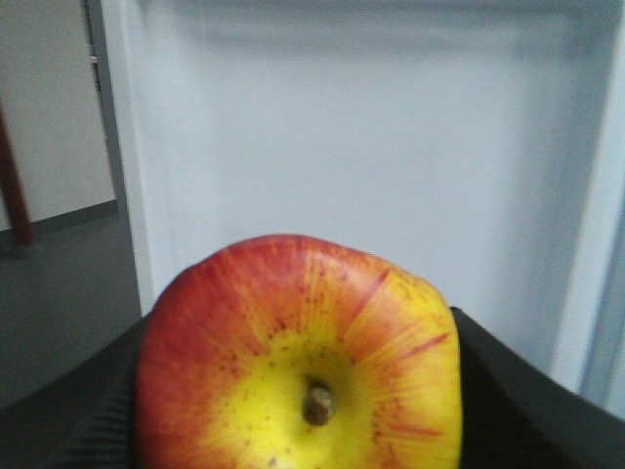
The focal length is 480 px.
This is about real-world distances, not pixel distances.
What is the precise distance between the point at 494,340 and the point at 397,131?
25.5 cm

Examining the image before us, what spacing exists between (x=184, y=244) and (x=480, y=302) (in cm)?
23.3

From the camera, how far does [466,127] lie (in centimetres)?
31.2

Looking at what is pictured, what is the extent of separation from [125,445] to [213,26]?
296 millimetres

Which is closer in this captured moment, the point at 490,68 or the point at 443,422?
the point at 443,422

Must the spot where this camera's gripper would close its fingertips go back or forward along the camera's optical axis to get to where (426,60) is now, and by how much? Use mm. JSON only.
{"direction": "forward", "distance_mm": 178}

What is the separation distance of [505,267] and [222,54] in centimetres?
25.4

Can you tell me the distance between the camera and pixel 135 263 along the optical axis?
1.123 feet

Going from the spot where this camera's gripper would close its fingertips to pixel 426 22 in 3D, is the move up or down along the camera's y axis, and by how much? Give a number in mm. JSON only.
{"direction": "up", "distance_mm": 143}

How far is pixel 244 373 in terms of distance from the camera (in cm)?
8.2

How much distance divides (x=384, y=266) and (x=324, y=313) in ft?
0.05

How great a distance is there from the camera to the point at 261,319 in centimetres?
8.4

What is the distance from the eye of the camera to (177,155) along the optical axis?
1.136ft

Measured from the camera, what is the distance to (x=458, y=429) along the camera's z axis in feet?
0.28

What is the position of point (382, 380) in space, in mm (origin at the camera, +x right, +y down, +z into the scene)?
(12, 27, 81)

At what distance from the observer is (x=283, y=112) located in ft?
1.13

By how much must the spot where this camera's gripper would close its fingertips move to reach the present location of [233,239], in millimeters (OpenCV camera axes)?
(-61, -12, 254)

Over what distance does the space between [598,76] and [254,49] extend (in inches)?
8.00

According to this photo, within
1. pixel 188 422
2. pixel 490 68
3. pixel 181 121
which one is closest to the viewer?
pixel 188 422

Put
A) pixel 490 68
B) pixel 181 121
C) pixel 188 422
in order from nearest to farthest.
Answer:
pixel 188 422 < pixel 490 68 < pixel 181 121

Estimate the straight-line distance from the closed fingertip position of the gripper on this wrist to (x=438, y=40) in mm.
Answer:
229

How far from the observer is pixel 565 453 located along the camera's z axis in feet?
0.21

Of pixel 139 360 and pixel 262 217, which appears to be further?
pixel 262 217

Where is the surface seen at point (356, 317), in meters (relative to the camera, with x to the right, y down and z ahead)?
(0.008, 0.018, 0.085)

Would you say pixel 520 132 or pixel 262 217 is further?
pixel 262 217

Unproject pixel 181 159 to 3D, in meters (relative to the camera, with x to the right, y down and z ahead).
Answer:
(-0.094, -0.041, 0.348)

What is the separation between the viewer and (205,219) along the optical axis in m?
0.36
